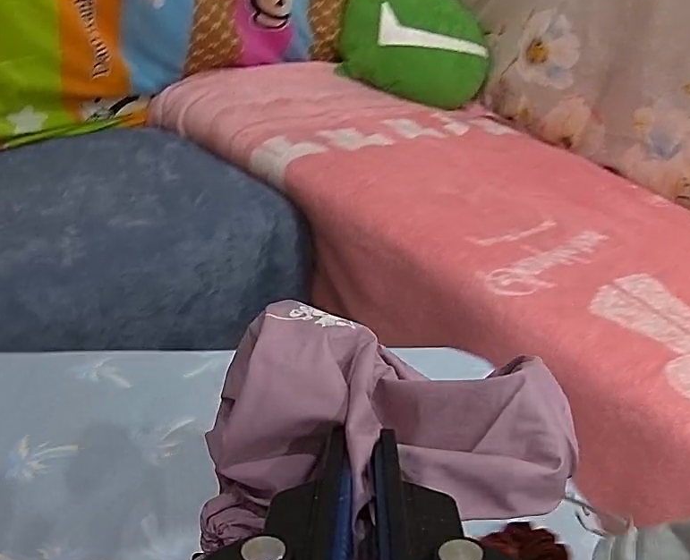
Out of the crumpled purple drawstring bag at [430, 425] and the blue-grey cushion at [34, 255], which is closer in? The crumpled purple drawstring bag
Out of the point at [241, 483] and the point at [183, 309], which is closer in? The point at [241, 483]
Out of the point at [2, 543] and the point at [553, 484], which is closer in? The point at [553, 484]
